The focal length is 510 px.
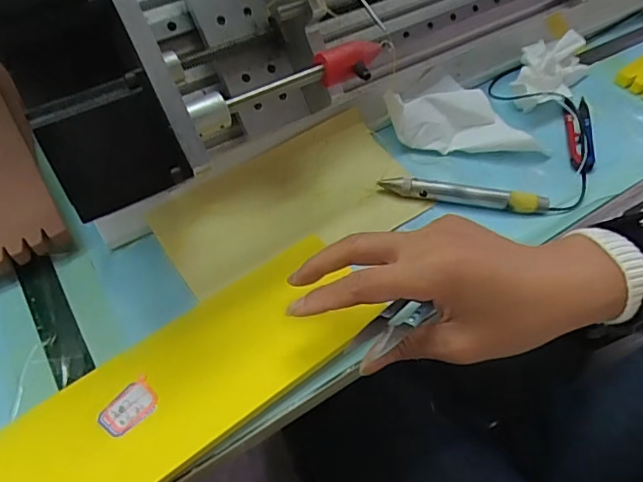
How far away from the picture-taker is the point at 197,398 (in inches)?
11.46

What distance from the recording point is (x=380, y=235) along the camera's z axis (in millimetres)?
279

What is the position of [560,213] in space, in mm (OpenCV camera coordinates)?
(179, -20, 380)

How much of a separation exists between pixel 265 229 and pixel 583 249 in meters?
0.211

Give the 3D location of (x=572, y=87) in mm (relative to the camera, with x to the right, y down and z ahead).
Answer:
(233, -143, 474)

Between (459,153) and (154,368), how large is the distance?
28.8 cm

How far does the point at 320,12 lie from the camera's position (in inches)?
12.15

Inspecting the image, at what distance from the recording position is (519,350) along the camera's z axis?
0.878 ft

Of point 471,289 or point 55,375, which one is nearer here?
point 471,289

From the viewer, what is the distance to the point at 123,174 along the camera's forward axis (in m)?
0.236

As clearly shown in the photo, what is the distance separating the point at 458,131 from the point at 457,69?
73 millimetres

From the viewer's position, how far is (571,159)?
41.7cm

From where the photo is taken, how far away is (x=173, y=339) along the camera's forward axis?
1.005ft

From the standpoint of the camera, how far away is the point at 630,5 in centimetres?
56.4

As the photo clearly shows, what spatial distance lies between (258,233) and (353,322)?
4.34 inches

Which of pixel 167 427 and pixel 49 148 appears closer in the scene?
pixel 49 148

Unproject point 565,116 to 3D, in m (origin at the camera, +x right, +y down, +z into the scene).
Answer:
(0.214, -0.109, 0.447)

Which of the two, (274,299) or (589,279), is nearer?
(589,279)

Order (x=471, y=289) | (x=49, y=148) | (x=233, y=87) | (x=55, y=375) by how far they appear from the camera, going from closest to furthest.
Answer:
(x=49, y=148) < (x=471, y=289) < (x=55, y=375) < (x=233, y=87)

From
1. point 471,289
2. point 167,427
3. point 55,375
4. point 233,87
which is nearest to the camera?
point 471,289

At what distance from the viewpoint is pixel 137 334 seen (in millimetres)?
324

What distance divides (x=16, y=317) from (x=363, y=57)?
280mm

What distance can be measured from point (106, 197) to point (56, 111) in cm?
4.3
